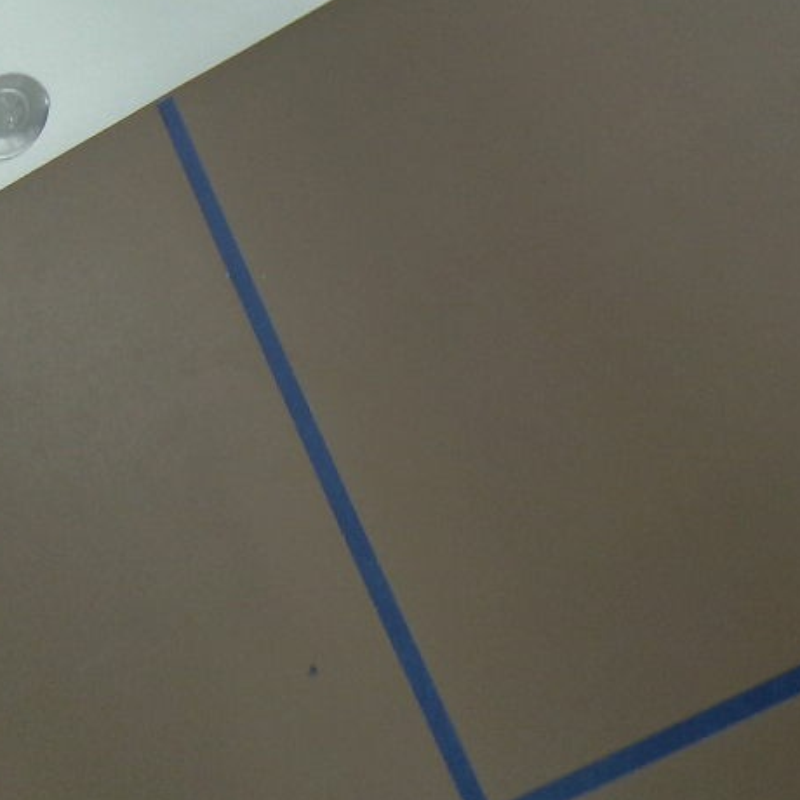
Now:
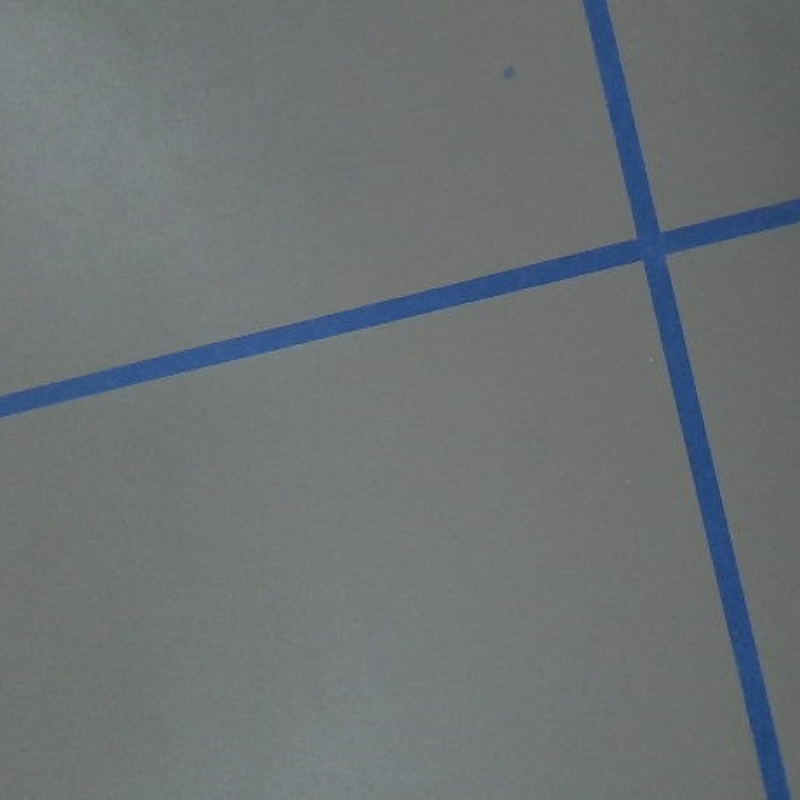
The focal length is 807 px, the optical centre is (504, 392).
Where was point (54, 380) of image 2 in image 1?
out of view
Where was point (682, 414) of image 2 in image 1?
out of view
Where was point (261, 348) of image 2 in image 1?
out of view
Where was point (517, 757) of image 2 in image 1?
out of view
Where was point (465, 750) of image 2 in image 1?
out of view
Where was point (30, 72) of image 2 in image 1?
out of view
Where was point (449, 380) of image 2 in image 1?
out of view
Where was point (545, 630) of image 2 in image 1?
out of view
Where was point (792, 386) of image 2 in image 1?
out of view
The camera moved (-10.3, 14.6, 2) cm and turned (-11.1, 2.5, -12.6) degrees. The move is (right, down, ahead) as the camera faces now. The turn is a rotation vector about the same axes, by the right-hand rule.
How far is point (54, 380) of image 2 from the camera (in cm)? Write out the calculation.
In image 1: out of view, so can't triangulate
Depth by eye ≈ 38.8 cm
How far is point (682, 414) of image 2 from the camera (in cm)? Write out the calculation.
In image 1: out of view, so can't triangulate
Depth by eye ≈ 35.4 cm
